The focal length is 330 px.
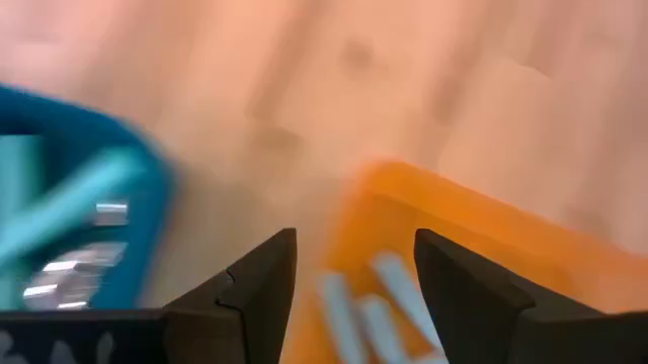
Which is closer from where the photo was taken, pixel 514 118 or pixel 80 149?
pixel 80 149

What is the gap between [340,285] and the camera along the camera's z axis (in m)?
0.204

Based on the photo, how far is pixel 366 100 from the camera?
217 millimetres

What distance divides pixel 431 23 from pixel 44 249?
0.924ft

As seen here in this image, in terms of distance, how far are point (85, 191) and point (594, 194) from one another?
0.328 m

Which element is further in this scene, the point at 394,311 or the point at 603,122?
the point at 603,122

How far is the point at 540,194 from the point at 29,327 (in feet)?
0.843

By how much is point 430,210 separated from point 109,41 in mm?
233

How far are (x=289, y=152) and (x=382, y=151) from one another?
2.38 inches

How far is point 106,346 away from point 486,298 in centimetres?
6.5

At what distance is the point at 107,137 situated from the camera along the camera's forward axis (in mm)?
192

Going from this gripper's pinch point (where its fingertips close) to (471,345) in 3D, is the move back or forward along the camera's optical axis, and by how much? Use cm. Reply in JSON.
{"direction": "back", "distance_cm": 3.6}

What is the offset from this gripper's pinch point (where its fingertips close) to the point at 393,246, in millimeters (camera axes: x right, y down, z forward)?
(33, 20, 102)

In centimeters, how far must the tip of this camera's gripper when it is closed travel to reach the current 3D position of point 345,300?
10.8

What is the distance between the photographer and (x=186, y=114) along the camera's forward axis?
8.15 inches

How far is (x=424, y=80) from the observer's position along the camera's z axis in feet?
0.724

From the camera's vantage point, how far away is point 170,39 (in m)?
0.209

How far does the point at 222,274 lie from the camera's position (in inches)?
2.84

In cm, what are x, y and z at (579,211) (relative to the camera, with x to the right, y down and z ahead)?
(17.3, 1.8, 22.2)

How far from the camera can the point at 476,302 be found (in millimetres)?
71

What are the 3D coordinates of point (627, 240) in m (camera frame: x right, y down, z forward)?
(0.207, 0.038, 0.223)

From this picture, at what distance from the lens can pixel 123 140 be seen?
0.195 m

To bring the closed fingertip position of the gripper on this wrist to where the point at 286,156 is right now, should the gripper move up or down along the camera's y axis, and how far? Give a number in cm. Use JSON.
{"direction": "up", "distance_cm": 3.8}

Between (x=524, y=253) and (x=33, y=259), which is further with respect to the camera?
(x=524, y=253)

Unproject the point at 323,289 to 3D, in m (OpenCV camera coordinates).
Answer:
(-0.002, 0.065, 0.204)
